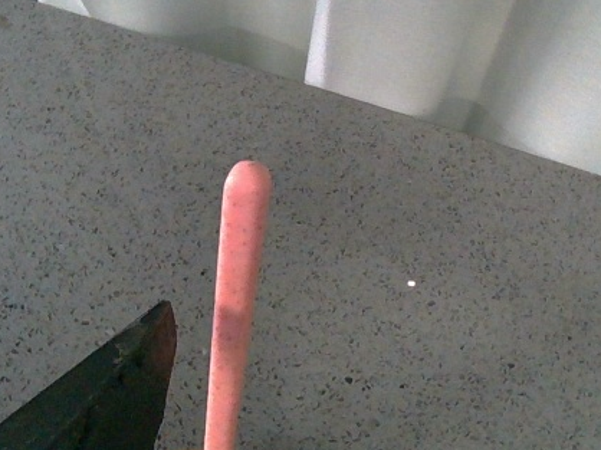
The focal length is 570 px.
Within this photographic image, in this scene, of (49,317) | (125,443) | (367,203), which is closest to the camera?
(125,443)

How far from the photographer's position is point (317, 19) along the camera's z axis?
1.096 ft

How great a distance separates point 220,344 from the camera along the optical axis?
12.2 centimetres

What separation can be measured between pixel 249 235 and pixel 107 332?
0.732 ft

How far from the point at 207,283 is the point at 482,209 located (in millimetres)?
167

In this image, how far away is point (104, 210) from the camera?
0.336 meters

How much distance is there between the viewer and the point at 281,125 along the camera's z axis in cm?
36.6

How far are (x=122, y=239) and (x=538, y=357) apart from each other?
0.772 ft

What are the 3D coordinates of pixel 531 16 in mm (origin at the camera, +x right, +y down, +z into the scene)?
(130, -118, 306)

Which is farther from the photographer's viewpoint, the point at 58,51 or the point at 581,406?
the point at 58,51

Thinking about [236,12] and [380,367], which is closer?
[380,367]

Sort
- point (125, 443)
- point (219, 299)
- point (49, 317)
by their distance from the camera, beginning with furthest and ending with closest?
point (49, 317) → point (219, 299) → point (125, 443)

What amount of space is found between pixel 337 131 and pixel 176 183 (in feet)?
0.344

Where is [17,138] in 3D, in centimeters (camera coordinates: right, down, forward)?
(-17.0, -5.3, 35.9)

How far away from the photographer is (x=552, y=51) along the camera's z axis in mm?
307

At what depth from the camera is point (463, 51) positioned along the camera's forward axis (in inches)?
13.03

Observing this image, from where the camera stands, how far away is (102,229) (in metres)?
0.331

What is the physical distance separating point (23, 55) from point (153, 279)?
191 millimetres

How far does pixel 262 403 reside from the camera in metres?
0.287

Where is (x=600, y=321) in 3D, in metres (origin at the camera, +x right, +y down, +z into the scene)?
(0.168, 0.054, 0.310)

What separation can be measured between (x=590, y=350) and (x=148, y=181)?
0.878 feet

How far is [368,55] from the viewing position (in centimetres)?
34.2

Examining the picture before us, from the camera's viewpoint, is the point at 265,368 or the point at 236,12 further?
the point at 236,12
